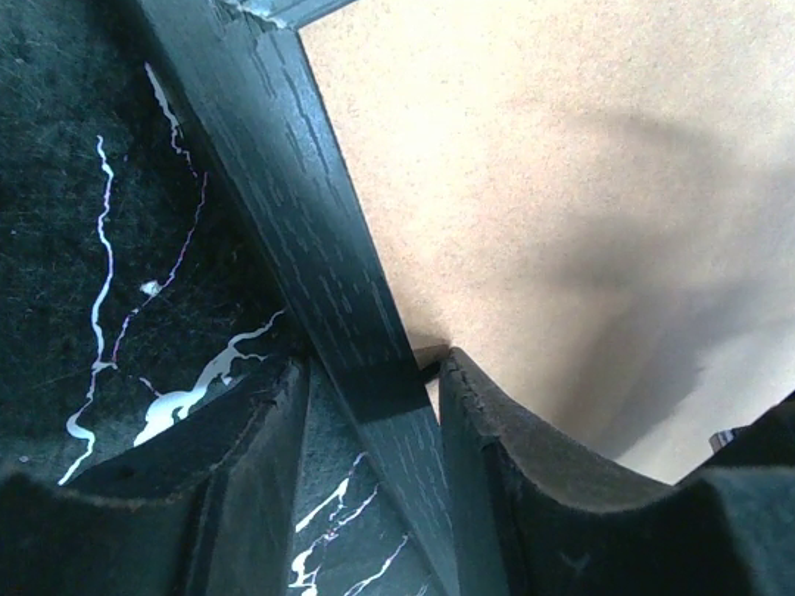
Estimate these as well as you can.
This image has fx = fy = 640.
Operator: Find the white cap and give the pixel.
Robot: No white cap in this image
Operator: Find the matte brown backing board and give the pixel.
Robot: (652, 125)
